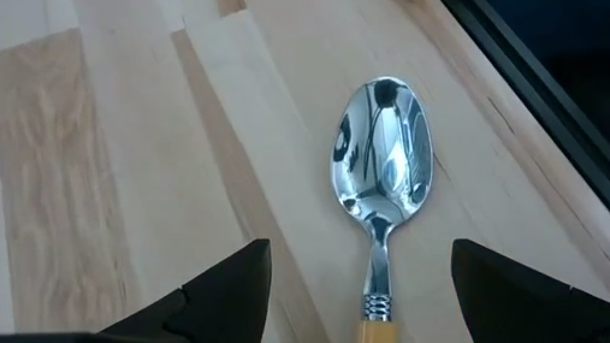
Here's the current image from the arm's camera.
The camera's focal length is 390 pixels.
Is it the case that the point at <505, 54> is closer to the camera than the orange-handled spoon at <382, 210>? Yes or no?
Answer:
no
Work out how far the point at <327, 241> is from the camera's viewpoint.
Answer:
6.0 in
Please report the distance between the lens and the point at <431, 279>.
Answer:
5.6 in
